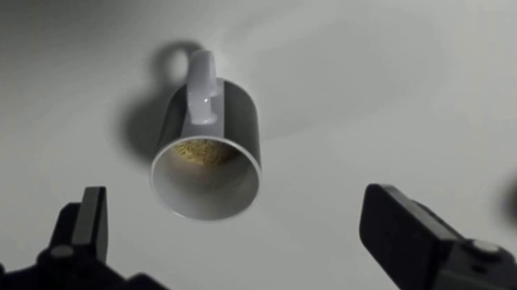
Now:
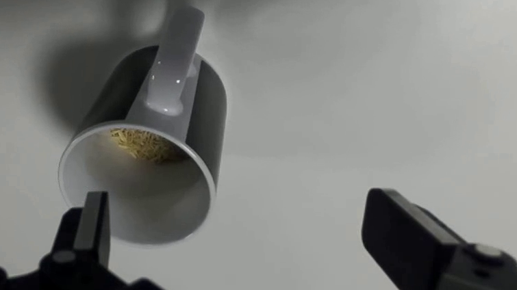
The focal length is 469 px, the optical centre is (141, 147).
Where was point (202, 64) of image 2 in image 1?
[225, 84]
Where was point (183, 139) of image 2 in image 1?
[223, 136]
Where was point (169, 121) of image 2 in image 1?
[210, 127]
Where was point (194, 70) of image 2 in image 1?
[220, 89]
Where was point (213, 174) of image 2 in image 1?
[256, 157]
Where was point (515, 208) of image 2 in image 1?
[513, 108]
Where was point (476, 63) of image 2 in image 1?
[420, 16]
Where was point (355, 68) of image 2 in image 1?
[334, 50]
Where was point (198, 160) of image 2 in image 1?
[242, 149]
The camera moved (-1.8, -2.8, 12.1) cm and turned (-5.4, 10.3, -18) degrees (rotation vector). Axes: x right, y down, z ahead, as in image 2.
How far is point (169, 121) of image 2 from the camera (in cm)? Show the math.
Same point in image 1: (210, 127)
Lens distortion: small
Corrected for the turn = (210, 127) rotated by (5.4, -10.3, 18) degrees = (136, 93)
Parallax in x = 136 - 169 = -33 px
Pixels from centre = 136 - 141 = -5 px
Depth = (focal length * move right - pixels from centre * move ahead) / parallax = (469 * (-1.8) - (-5) * 12.1) / (-33) = (-844.2 - (-60.5)) / (-33) = -783.7 / (-33) = 23.7 cm
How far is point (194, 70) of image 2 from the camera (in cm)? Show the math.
Same point in image 1: (220, 89)
Lens distortion: small
Corrected for the turn = (220, 89) rotated by (5.4, -10.3, 18) degrees = (158, 60)
Parallax in x = 158 - 194 = -36 px
Pixels from centre = 158 - 141 = 17 px
Depth = (focal length * move right - pixels from centre * move ahead) / parallax = (469 * (-1.8) - 17 * 12.1) / (-36) = (-844.2 - 205.7) / (-36) = -1049.9 / (-36) = 29.2 cm
